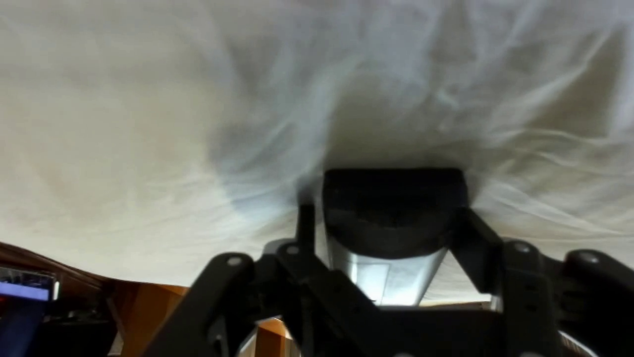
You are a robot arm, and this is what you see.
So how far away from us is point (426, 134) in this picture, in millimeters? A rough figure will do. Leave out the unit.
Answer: 117
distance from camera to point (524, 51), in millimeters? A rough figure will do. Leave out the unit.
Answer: 101
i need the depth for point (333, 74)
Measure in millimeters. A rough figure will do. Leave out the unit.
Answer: 96
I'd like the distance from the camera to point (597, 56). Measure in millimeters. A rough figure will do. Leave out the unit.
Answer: 103
